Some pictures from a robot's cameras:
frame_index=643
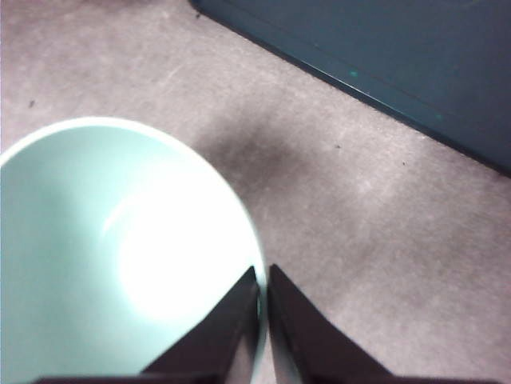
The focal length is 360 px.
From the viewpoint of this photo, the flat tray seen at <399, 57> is 19.3 cm away.
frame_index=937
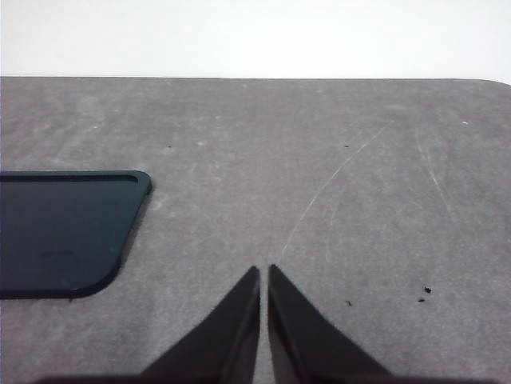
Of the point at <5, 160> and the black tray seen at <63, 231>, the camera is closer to the black tray seen at <63, 231>.
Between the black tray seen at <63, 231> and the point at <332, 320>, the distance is 23.1 cm.
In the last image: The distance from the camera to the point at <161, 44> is 64.2 cm.
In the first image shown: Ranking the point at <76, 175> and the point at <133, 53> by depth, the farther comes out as the point at <133, 53>.
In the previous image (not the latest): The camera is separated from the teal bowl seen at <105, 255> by 17.0 cm.
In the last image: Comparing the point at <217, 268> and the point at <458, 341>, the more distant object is the point at <217, 268>.
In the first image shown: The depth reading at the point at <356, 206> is 18.8 cm.
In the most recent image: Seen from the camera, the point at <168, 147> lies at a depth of 44.7 cm.
